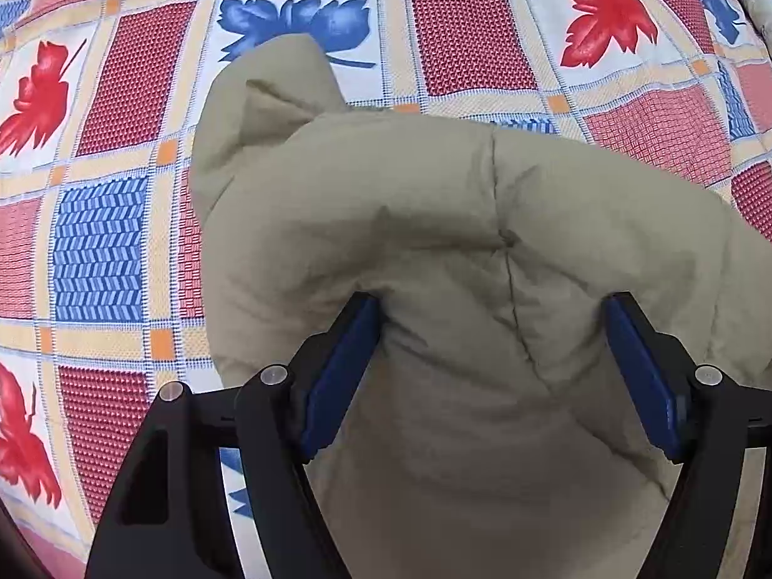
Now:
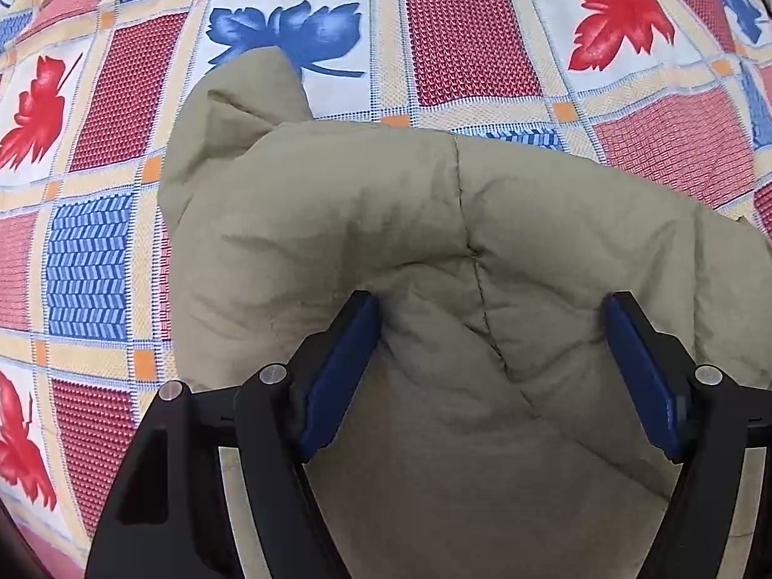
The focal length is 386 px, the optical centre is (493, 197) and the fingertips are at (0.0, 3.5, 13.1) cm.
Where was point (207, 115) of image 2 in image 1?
[244, 104]
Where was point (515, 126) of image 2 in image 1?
[515, 116]
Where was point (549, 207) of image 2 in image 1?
[579, 197]
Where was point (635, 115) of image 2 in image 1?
[621, 108]
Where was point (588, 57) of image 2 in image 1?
[578, 55]
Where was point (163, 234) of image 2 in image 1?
[182, 214]
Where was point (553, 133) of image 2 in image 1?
[549, 123]
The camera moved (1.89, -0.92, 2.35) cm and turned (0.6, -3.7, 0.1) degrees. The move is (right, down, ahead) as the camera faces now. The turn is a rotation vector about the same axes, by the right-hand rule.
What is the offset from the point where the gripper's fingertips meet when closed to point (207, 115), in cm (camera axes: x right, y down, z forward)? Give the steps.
Same point in image 1: (244, 104)
Lens distortion: too large to triangulate
Depth ~ 11.7 cm
Right of the camera ~ -11.1 cm
Down from the camera ~ -3.2 cm
Offset = (right, down, depth) - fingertips = (-11.1, -3.2, 11.7) - (0.0, 3.5, 13.1) = (-11.1, -6.7, -1.4) cm
Between the fingers? no
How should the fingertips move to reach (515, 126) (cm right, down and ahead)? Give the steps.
Same point in image 1: (515, 116)
Lens distortion: small
Without the rotation = (515, 116) rotated by (-0.6, 3.7, -0.1) degrees = (540, 120)
Shift in x = 540 - 515 = 25 px
Pixels from centre = 540 - 493 = 47 px
Depth = (focal length * move right - pixels from centre * move ahead) / shift = (386 * 1.89 - 47 * 2.35) / 25 = (729.54 - 110.45) / 25 = 619.09 / 25 = 24.8 cm
Right of the camera = (x - centre x) * depth / focal length = (515 - 493) * 24.8 / 386 = 1.4 cm
Down from the camera = (y - centre y) * depth / focal length = (126 - 197) * 24.8 / 386 = -4.6 cm
Offset = (right, down, depth) - fingertips = (1.4, -4.6, 24.8) - (0.0, 3.5, 13.1) = (1.4, -8.1, 11.7) cm
Between the fingers? no
